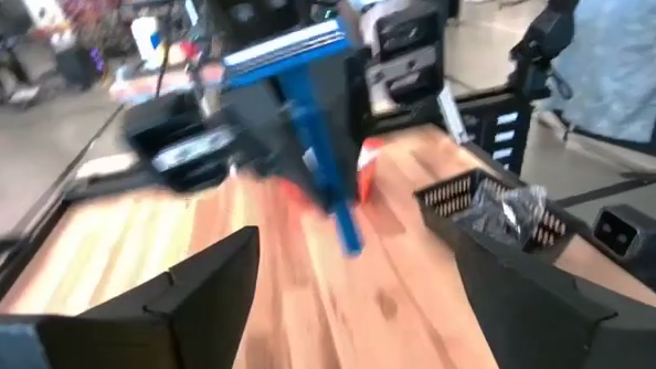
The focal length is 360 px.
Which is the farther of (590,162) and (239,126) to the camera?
(590,162)

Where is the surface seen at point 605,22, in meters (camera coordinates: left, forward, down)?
(-1.503, 1.922, -0.876)

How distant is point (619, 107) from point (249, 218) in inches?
92.62

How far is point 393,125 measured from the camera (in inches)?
30.39

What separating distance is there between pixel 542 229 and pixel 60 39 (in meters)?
5.404

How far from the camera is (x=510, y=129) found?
32.13 inches

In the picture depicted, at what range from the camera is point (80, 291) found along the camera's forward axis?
0.474 meters

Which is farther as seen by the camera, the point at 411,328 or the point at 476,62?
the point at 476,62

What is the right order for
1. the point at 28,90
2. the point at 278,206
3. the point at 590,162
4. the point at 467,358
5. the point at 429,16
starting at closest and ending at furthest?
the point at 429,16 → the point at 467,358 → the point at 278,206 → the point at 590,162 → the point at 28,90

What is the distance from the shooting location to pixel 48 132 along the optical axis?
357.5cm

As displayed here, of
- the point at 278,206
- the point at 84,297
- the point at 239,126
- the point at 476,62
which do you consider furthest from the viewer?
the point at 476,62

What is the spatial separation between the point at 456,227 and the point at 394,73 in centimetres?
24.4

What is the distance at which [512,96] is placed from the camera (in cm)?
79.7

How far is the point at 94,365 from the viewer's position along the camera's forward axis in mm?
41

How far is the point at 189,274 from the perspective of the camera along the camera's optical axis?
0.074m

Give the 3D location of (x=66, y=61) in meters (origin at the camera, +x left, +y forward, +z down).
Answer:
(3.142, 4.283, -1.481)

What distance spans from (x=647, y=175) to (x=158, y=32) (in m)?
2.720

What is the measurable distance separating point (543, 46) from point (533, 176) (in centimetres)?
158.4

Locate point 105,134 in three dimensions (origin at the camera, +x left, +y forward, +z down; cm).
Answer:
(209.4, 335.3, -47.3)

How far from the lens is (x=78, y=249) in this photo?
0.556 meters

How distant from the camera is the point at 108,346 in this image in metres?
0.043

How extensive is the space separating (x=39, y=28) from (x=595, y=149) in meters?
5.570
